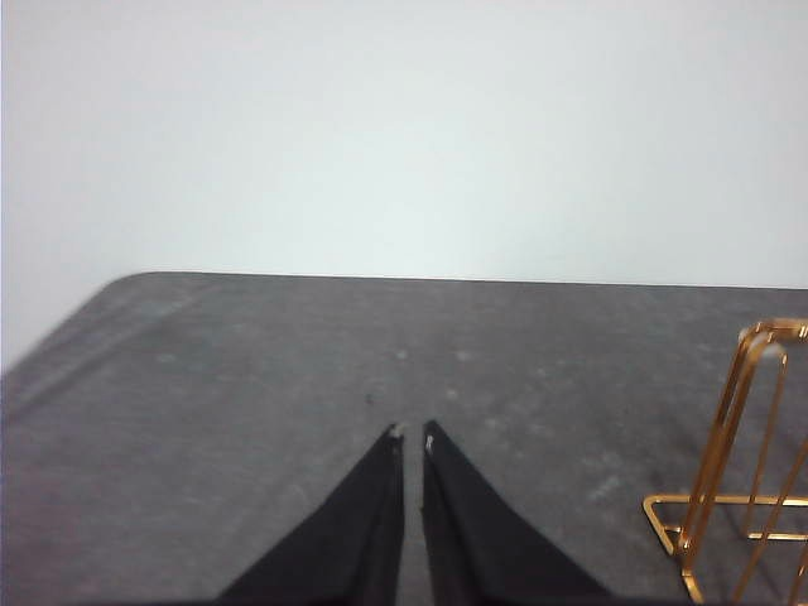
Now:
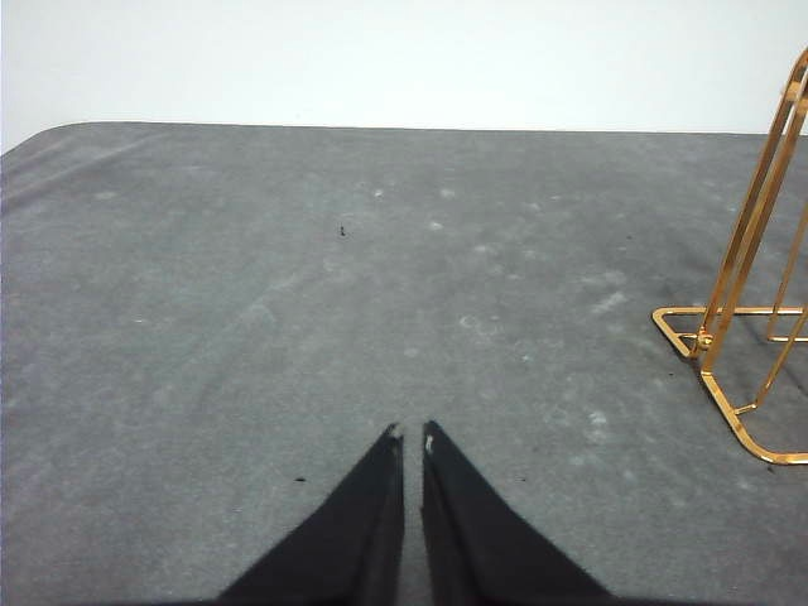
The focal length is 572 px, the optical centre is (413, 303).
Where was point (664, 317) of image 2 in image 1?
[653, 506]
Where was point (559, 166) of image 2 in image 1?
[566, 325]
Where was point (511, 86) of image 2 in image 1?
[523, 245]
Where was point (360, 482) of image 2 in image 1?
on the gripper
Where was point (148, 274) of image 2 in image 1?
[201, 448]
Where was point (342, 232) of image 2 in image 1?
[369, 401]
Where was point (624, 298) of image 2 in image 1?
[618, 483]
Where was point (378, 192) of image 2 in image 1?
[401, 354]
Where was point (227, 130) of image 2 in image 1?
[271, 282]
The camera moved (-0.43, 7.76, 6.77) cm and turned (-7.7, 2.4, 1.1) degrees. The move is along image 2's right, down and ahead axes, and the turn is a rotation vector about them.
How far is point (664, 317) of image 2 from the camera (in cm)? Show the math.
Same point in image 1: (653, 506)
Lens distortion: small
With the camera's turn undone = (653, 506) rotated by (7.7, -2.4, -1.1) degrees = (620, 416)
Shift in y = 416 − 317 = 99 px
Pixels from centre = 416 − 303 = 113 px
Depth = (focal length × move down − pixels from centre × move ahead) / shift = (572 × 7.76 − 113 × 6.77) / 99 = (4438.72 − 765.01) / 99 = 3673.71 / 99 = 37.1 cm
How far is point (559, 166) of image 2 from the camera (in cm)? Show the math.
Same point in image 1: (566, 325)
Lens distortion: small
With the camera's turn undone = (566, 325) rotated by (7.7, -2.4, -1.1) degrees = (541, 245)
Shift in y = 245 − 166 = 79 px
Pixels from centre = 245 − 303 = -58 px
Depth = (focal length × move down − pixels from centre × move ahead) / shift = (572 × 7.76 − (-58) × 6.77) / 79 = (4438.72 − (-392.66)) / 79 = 4831.38 / 79 = 61.2 cm
